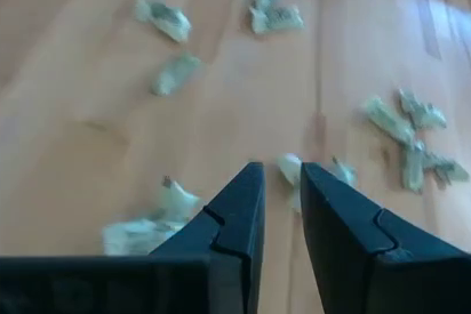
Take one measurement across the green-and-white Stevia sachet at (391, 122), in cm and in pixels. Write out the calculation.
Real span ≈ 5.5 cm
Endpoints: (366, 101), (411, 139)
Span in pixels = √((411 - 366)² + (139 - 101)²) = 59 px
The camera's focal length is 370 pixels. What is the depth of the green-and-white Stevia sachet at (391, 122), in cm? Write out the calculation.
Distance from the camera = focal length × real span / span in pixels = 370 × 5.5 / 59 = 34.5 cm
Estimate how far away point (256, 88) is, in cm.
33.2
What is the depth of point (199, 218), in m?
0.071
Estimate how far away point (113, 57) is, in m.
0.300
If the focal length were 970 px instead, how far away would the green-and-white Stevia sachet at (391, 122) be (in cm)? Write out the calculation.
Distance from the camera = focal length × real span / span in pixels = 970 × 5.5 / 59 = 90.4 cm
